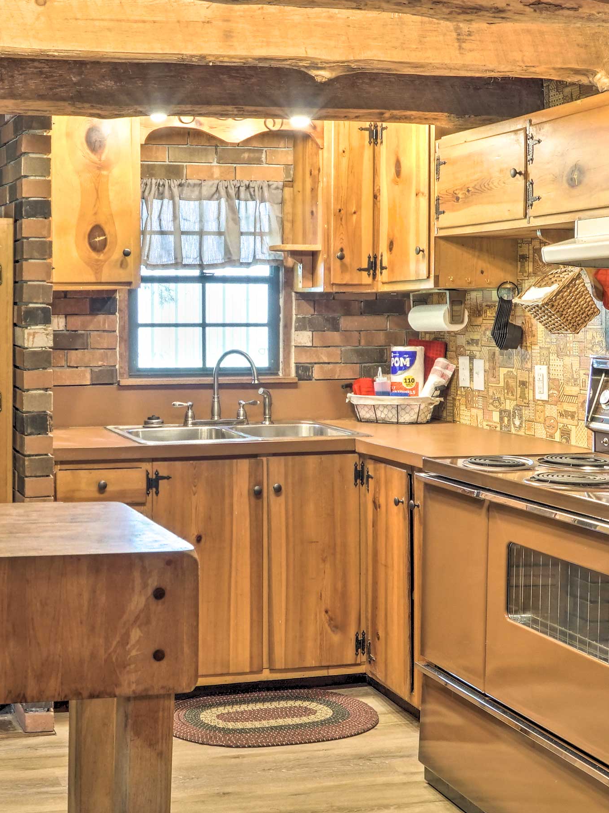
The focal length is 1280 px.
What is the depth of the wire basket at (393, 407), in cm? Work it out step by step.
Edge pixels: (346, 399), (440, 402)
Actual span ≈ 38.9 cm
Span in pixels = √((440 − 346)² + (402 − 399)²) = 94 px
Depth = focal length × actual span / span in pixels = 1280 × 38.9 / 94 = 529.7 cm
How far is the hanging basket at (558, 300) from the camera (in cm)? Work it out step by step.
Edge pixels: (535, 278), (586, 326)
Actual span ≈ 23.5 cm
Span in pixels = √((586 − 535)² + (326 − 278)²) = 70 px
Depth = focal length × actual span / span in pixels = 1280 × 23.5 / 70 = 429.7 cm
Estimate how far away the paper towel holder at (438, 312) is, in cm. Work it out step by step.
Edge pixels: (407, 314), (468, 314)
Actual span ≈ 24.7 cm
Span in pixels = 468 − 407 = 61 px
Depth = focal length × actual span / span in pixels = 1280 × 24.7 / 61 = 518.3 cm
